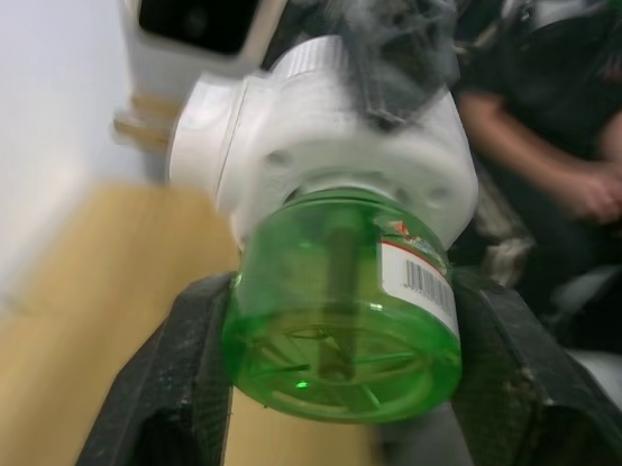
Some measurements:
Question: Any idea how wide the green bottle is? Use a full sentence.
Answer: The real width of the green bottle is roughly 3.8 cm.

